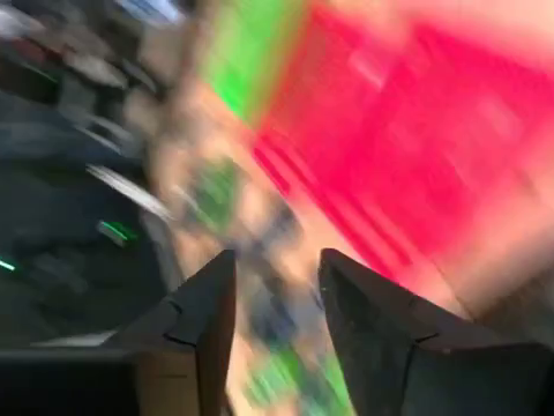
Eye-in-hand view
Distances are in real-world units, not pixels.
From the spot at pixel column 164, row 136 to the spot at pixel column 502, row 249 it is 56.4 cm.
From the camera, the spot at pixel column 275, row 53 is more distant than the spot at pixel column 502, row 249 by 16.7 cm.
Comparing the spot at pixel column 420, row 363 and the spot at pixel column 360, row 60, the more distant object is the spot at pixel column 360, row 60.
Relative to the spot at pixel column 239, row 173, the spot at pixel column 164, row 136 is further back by 18.5 cm.
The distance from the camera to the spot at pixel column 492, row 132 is 25.0 cm.
